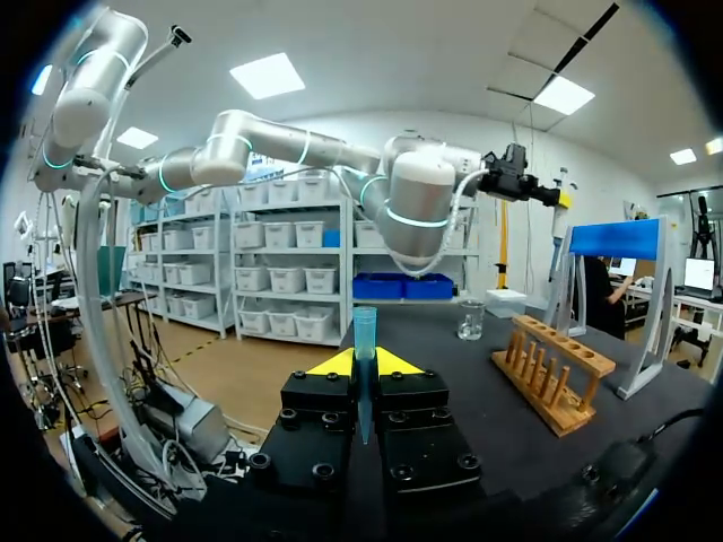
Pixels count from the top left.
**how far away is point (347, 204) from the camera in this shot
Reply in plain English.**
Point (347, 204) sits about 1.99 m away.

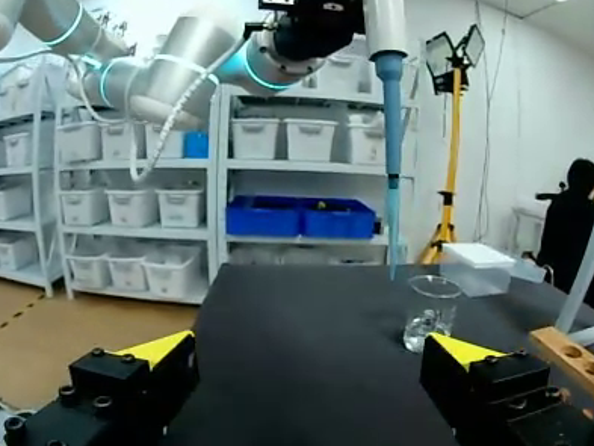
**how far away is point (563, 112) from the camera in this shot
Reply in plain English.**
Point (563, 112) sits about 2.24 m away.

